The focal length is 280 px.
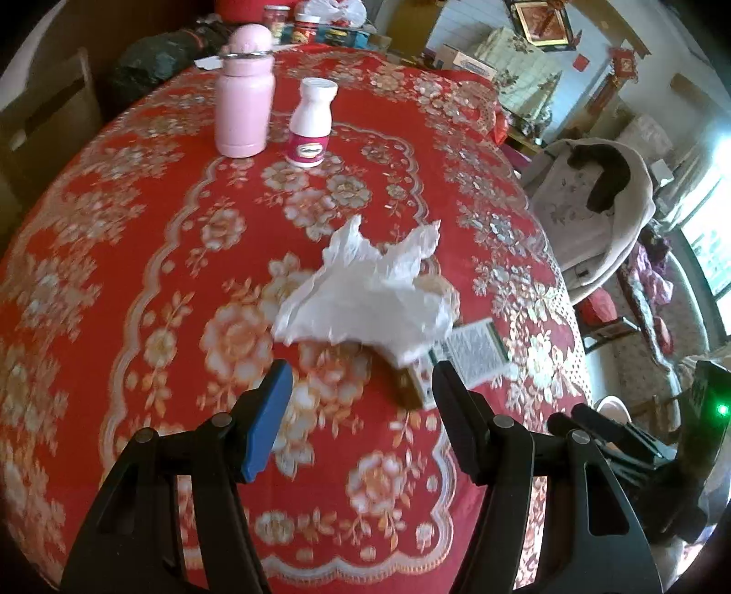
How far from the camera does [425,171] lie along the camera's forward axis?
393 millimetres

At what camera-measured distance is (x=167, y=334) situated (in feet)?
0.589

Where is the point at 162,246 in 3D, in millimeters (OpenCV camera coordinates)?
(-186, -49, 212)

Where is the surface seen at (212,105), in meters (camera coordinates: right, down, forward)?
(-0.260, -0.338, 0.354)

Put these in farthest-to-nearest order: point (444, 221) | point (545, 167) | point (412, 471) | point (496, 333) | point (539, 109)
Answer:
1. point (539, 109)
2. point (545, 167)
3. point (444, 221)
4. point (496, 333)
5. point (412, 471)

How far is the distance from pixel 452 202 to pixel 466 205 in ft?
0.086

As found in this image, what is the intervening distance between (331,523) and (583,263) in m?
0.902

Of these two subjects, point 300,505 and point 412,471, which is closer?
point 300,505

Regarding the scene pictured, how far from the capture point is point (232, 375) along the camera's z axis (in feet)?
0.601

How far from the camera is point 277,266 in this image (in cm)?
23.8

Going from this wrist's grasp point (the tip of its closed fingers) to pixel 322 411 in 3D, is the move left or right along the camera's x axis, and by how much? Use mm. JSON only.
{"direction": "left", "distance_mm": 28}

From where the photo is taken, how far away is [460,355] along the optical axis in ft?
0.697

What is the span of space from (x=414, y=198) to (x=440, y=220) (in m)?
0.044

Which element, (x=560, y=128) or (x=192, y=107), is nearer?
(x=192, y=107)

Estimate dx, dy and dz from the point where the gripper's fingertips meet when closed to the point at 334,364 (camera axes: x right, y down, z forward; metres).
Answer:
(-0.020, 0.016, 0.080)

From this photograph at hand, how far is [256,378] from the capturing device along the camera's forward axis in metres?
0.188

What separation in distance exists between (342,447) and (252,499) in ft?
0.250

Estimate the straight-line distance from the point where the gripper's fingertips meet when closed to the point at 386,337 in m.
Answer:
0.057

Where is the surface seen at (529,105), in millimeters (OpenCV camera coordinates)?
(1678, -1932, 1941)

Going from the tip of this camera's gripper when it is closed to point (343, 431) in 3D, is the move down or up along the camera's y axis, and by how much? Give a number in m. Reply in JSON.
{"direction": "down", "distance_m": 0.061}

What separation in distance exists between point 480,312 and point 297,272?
19.1 cm

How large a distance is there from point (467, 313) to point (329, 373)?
0.510ft

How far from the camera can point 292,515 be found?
0.146 m

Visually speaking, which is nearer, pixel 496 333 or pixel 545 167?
pixel 496 333

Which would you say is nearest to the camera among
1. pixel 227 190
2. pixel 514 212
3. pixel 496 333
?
pixel 496 333

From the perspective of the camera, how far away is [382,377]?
8.51 inches

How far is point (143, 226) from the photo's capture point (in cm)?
21.4
